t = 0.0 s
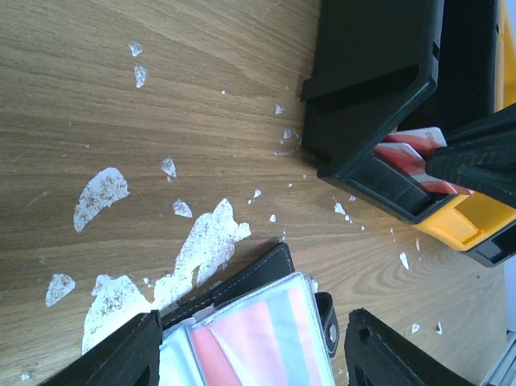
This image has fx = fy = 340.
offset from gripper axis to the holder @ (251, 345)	left 0 millimeters, down 49 millimeters
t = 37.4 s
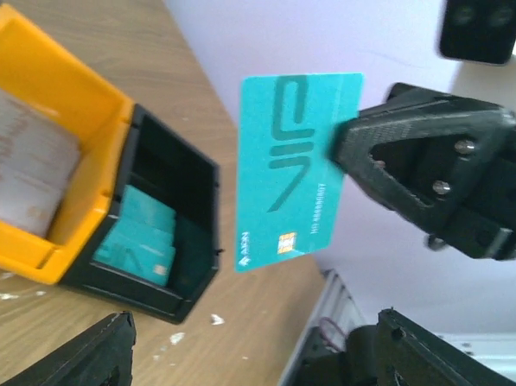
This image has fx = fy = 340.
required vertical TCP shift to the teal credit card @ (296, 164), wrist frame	up 29 millimeters
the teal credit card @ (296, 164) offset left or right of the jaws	right 18 millimeters
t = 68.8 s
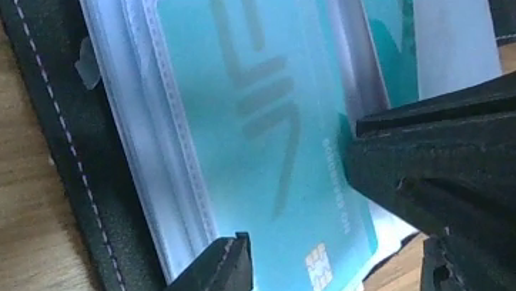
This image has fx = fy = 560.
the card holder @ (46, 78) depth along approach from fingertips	21 millimeters
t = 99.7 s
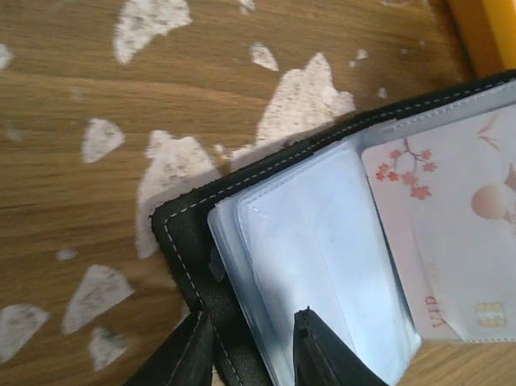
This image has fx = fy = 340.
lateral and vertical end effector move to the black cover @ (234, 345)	left 5 millimeters, down 3 millimeters
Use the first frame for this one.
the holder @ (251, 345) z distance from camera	152 millimeters
